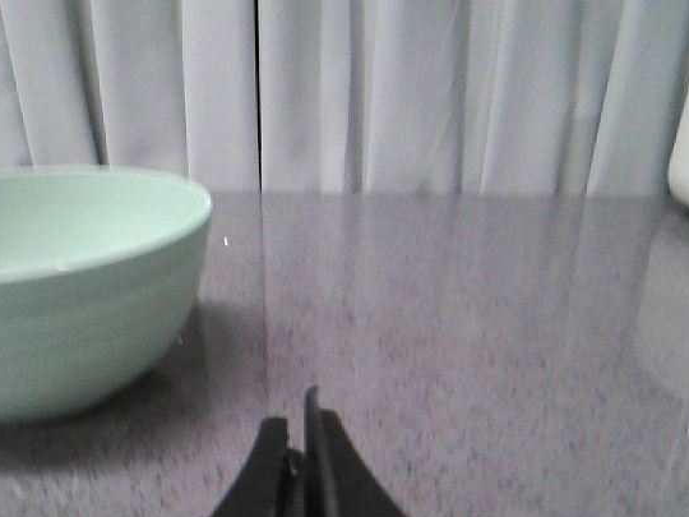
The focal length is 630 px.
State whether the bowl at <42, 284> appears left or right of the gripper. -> I'm going with left.
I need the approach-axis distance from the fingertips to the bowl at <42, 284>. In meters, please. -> Roughly 0.127 meters.
